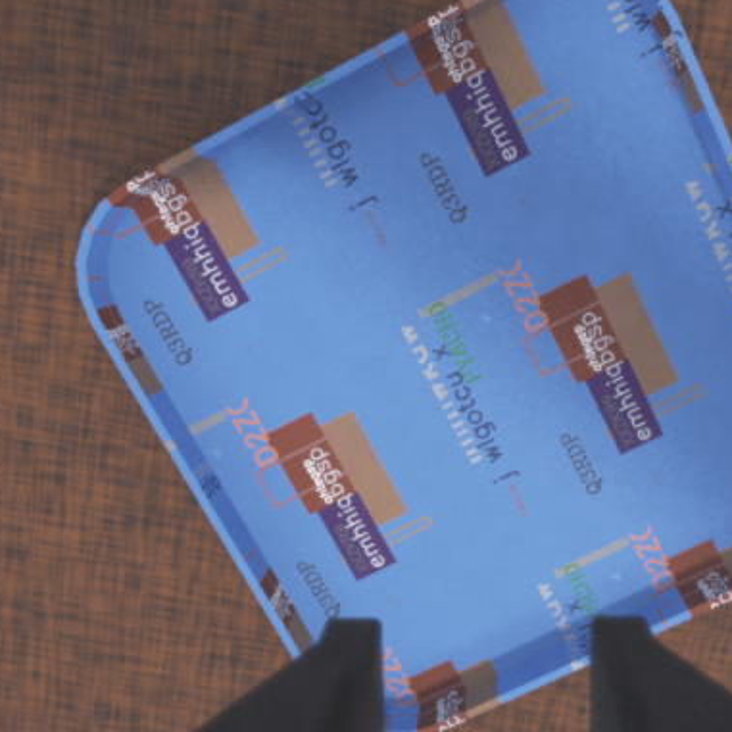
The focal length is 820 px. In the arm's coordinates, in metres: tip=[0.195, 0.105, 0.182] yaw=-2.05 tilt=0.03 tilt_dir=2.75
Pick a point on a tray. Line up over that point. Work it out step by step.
Tray: pixel (481, 342)
Spot straight below the gripper: (482, 374)
Error right in the image ≈ 0.000 m
Error up in the image ≈ 0.011 m
Image right, in the arm's axes = (cos(yaw), sin(yaw)) = (cos(-2.05), sin(-2.05)) = (-0.461, -0.887)
Image up, in the arm's axes = (-sin(yaw), cos(yaw)) = (0.887, -0.461)
Move = error right · image right + error up · image up = 0.000 · (-0.461, -0.887) + 0.011 · (0.887, -0.461) = (0.010, -0.005) m
Target = tip + move = (0.195, 0.105) + (0.010, -0.005) = (0.205, 0.100) m
Distance to move = √(0.010² + (-0.005)²) = 0.011 m
Already lined up (within 0.02 m)? 0.011 < 0.02, so yes
